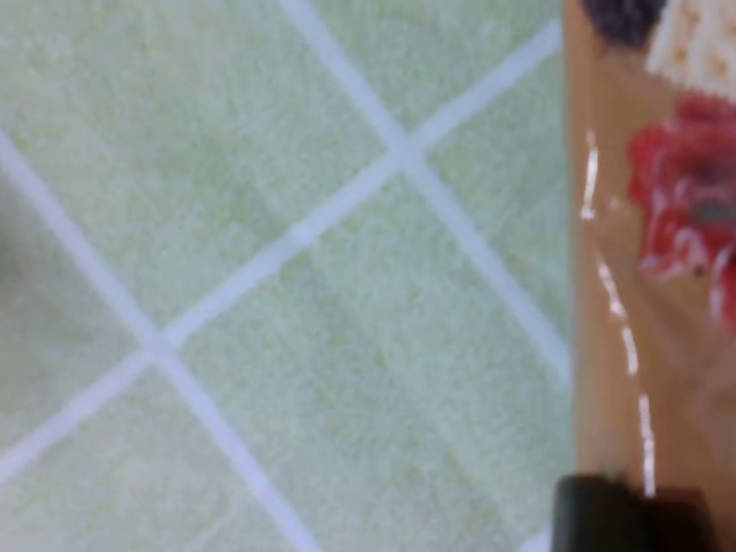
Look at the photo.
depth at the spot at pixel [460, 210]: 14.4 cm
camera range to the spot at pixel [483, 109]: 14.2 cm
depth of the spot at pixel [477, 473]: 14.8 cm
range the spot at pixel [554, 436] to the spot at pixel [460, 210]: 3.0 cm
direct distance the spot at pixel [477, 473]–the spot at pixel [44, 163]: 6.6 cm
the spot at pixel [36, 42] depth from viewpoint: 14.8 cm
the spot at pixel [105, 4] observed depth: 14.7 cm
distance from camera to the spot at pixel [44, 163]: 15.0 cm
